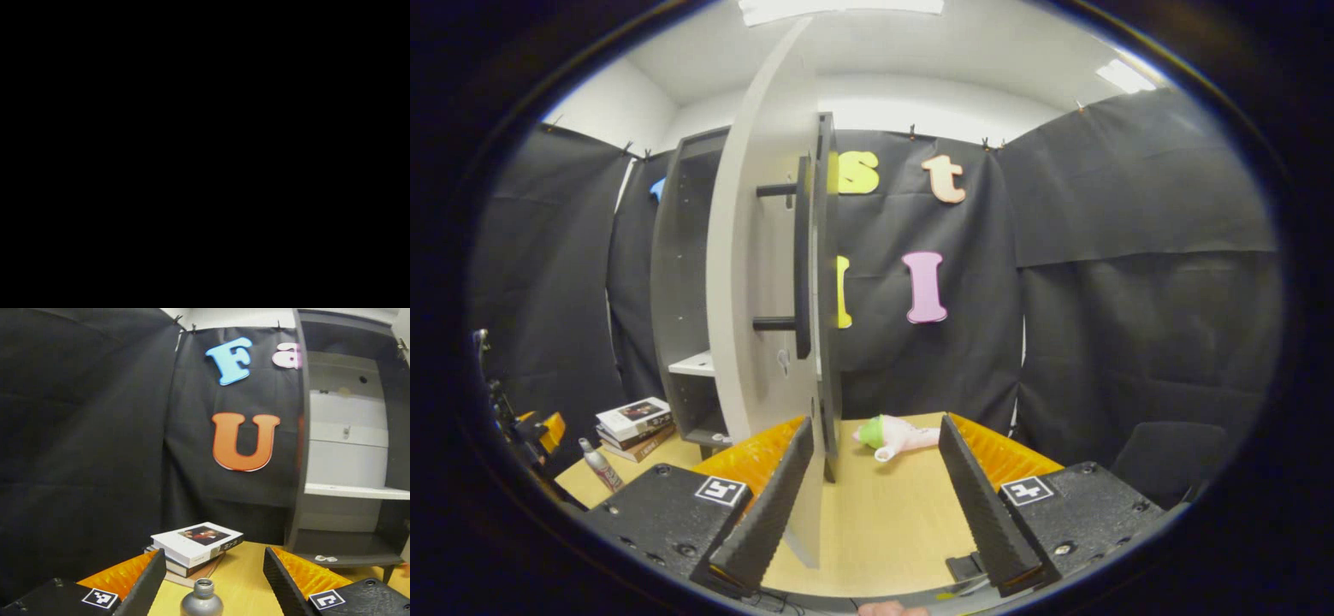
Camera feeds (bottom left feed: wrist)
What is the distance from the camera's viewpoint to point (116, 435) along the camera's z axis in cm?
76.2

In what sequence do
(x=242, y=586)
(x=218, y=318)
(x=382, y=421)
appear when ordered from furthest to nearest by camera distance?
(x=218, y=318) → (x=382, y=421) → (x=242, y=586)

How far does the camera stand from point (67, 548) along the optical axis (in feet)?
1.982

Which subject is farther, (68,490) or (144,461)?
(144,461)

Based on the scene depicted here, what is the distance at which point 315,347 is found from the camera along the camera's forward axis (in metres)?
0.566

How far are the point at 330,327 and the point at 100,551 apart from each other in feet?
4.237

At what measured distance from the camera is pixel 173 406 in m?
0.934

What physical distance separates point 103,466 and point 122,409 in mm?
280

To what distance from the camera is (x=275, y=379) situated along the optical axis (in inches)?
33.81

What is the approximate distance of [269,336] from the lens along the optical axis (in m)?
0.882

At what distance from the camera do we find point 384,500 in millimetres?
443

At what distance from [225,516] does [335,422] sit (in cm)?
61.7

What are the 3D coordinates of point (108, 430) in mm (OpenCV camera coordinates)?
(-395, -146, 737)

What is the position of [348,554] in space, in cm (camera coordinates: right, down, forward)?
(34.7, 26.1, 34.9)

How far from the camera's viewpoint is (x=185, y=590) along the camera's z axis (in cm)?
38.4

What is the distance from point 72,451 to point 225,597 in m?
0.736

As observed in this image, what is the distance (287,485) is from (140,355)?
37.16 inches

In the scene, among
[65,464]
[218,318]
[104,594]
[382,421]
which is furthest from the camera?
[218,318]

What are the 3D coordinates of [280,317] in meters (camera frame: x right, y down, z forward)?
(0.453, -1.059, 0.883)

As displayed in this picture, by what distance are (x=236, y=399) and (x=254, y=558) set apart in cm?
77.9

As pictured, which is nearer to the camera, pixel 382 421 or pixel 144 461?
pixel 382 421

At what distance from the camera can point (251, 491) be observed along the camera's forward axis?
31.46 inches

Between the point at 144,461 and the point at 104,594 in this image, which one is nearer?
the point at 104,594
